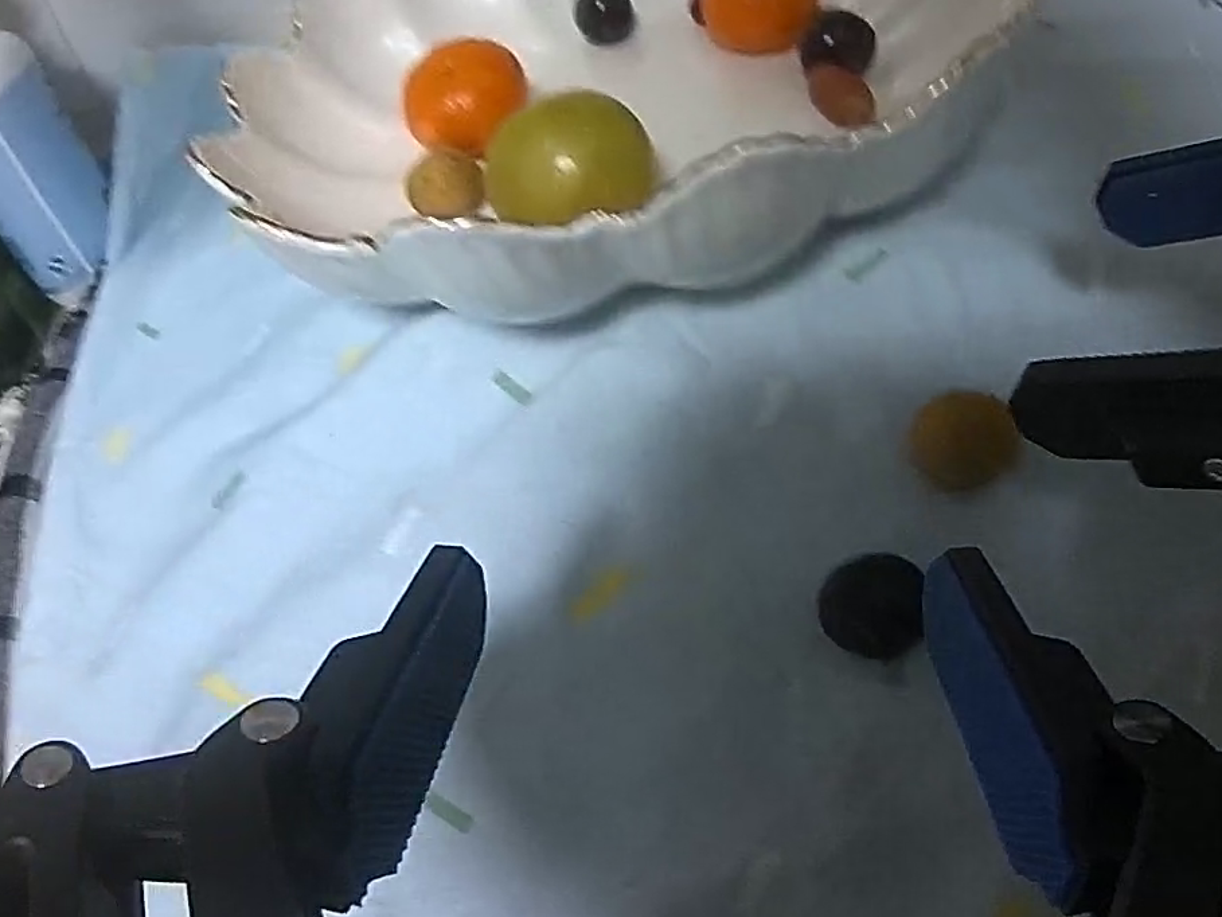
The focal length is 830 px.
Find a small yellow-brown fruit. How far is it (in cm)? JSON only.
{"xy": [964, 440], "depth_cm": 16.7}
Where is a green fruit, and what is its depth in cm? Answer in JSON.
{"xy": [572, 157], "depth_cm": 20.9}
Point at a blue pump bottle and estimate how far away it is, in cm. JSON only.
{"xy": [7, 140], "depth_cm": 24.1}
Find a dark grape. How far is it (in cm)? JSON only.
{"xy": [870, 604], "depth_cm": 15.1}
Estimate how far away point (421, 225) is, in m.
0.153
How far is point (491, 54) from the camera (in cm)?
27.4
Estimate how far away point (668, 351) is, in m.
0.215
